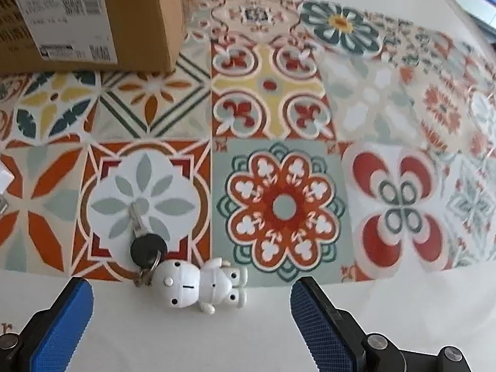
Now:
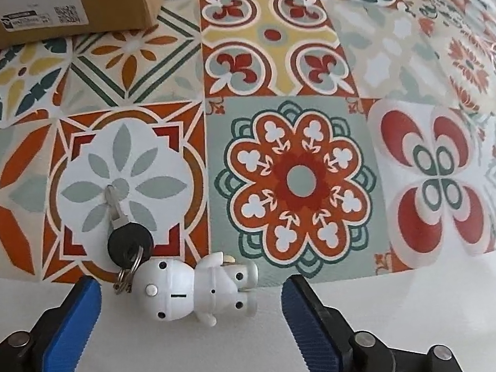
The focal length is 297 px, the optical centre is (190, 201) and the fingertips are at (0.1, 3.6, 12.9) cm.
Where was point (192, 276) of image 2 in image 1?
[198, 274]
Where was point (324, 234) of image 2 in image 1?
[300, 248]
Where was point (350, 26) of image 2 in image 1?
[336, 78]
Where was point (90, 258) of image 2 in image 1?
[114, 259]
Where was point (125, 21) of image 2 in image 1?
[148, 64]
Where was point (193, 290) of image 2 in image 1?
[199, 284]
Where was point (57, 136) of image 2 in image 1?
[88, 159]
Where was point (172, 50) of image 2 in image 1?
[187, 94]
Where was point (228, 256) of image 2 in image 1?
[225, 261]
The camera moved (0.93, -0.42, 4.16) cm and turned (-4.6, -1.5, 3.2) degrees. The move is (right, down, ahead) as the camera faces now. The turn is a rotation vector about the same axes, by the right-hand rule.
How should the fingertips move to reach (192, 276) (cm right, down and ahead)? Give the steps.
Match in image 1: (198, 274)
Lens distortion: small
With the camera's turn undone = (198, 274) rotated by (4.6, 1.5, -3.2) degrees = (209, 248)
Shift in y = 248 - 276 = -28 px
Pixels from centre = 248 - 201 = 47 px
Depth = (focal length * move down - pixels from centre * move ahead) / shift = (297 * (-0.42) - 47 * 4.16) / (-28) = (-124.74 - 195.52) / (-28) = -320.26 / (-28) = 11.4 cm
Right of the camera = (x - centre x) * depth / focal length = (192 - 190) * 11.4 / 297 = 0.1 cm
Down from the camera = (y - centre y) * depth / focal length = (276 - 201) * 11.4 / 297 = 2.9 cm
From the fingertips = (right, down, depth) - fingertips = (0.1, 2.9, 11.4) - (0.1, 3.6, 12.9) = (0.0, -0.7, -1.5) cm
If I closed now, would that point be between the fingertips? maybe
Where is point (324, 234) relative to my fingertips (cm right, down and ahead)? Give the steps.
Match in image 1: (300, 248)
Lens distortion: too large to triangulate
Depth: about 13.3 cm
Right of the camera: about 6.5 cm
Down from the camera: about 1.6 cm
From the fingertips = (right, down, depth) - fingertips = (6.5, 1.6, 13.3) - (0.1, 3.6, 12.9) = (6.4, -2.0, 0.4) cm
If I closed now, would that point be between the fingertips? no
